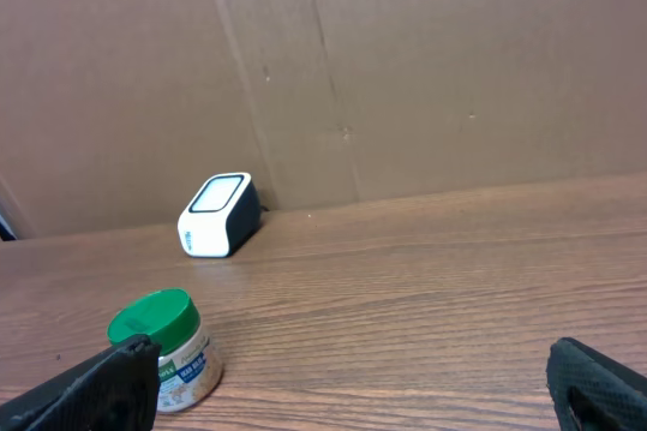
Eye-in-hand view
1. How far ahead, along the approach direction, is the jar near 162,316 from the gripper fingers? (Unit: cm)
17.7 cm
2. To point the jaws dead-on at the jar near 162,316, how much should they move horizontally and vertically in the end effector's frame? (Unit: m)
0.163 m left, 0.135 m down
